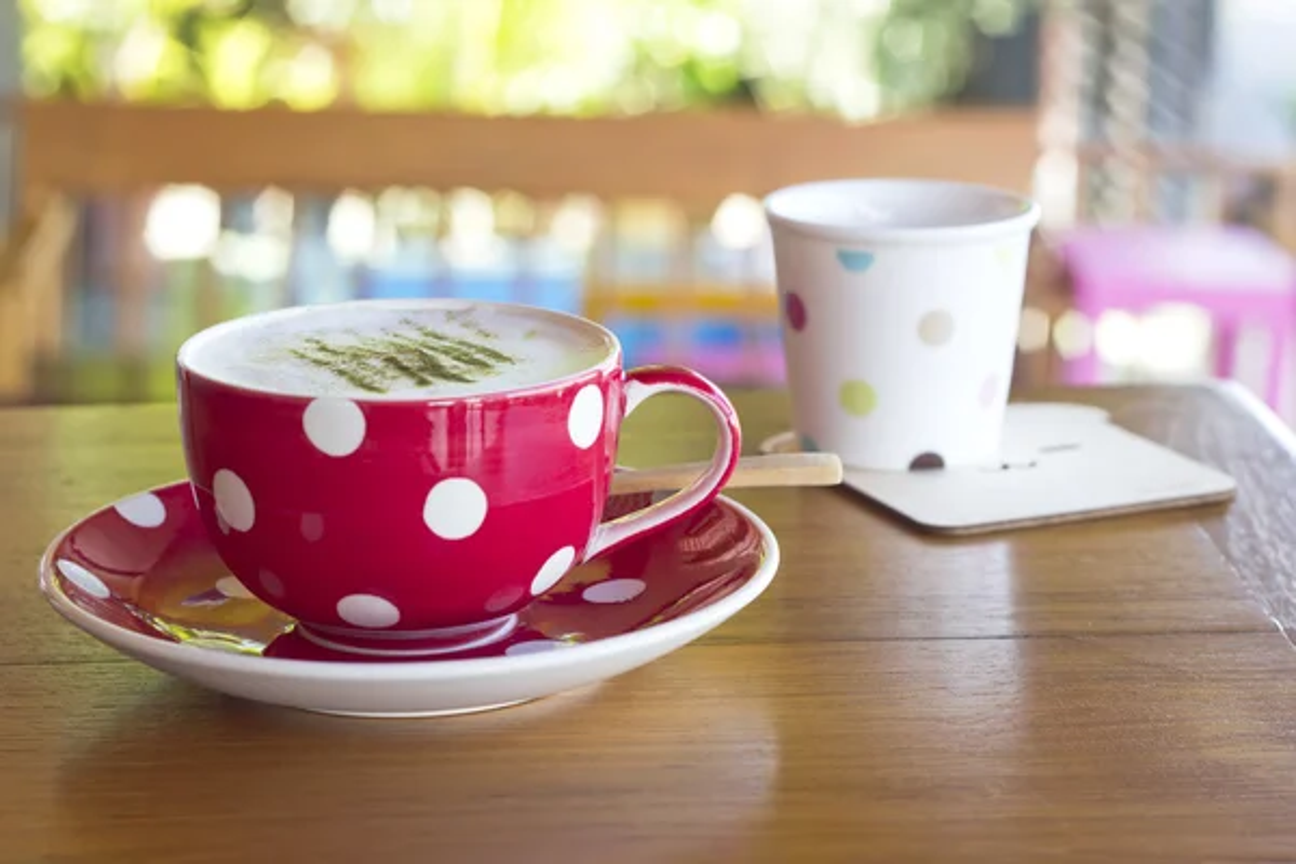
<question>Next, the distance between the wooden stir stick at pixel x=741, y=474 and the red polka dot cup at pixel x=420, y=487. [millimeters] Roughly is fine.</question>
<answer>132</answer>
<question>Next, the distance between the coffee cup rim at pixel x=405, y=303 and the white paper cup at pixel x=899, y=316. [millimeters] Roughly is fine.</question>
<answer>180</answer>
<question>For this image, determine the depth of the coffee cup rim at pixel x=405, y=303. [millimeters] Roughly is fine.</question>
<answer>621</answer>
